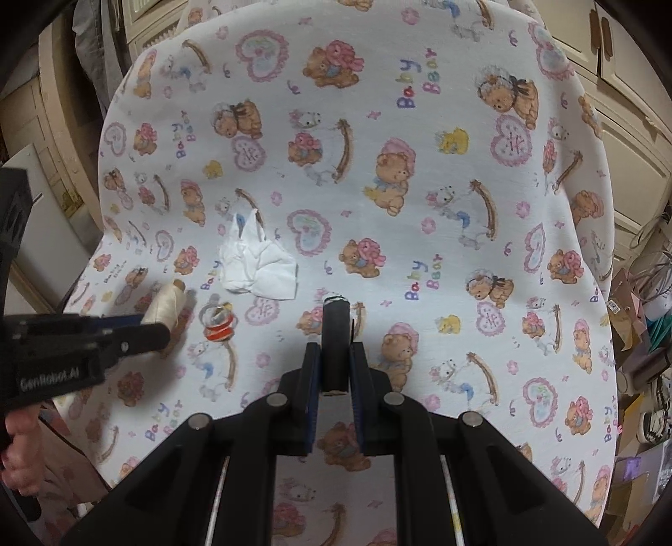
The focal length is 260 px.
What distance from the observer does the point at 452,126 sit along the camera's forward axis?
0.358ft

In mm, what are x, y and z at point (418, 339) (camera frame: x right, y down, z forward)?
(55, 36, 158)

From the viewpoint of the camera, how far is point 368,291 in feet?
0.603

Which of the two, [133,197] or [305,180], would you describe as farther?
[133,197]

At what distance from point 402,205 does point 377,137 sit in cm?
4.5

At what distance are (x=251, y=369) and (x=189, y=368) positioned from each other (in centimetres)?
4.9

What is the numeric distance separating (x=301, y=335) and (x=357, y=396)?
0.090 m

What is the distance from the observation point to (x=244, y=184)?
0.575ft

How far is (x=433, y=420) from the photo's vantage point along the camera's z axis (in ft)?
0.235

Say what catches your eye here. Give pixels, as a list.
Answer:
- black thread spool (334, 344)

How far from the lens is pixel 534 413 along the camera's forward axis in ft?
0.366

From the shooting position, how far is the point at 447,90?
97 mm

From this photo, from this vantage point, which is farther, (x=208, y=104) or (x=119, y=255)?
(x=119, y=255)

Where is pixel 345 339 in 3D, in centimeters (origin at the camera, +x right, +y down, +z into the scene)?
(0.6, 2.7, 12.2)

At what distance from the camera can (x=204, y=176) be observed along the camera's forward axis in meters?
0.173

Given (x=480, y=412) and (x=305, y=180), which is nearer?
(x=480, y=412)

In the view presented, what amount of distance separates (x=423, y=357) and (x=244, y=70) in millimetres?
212

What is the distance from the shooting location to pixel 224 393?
0.142 meters
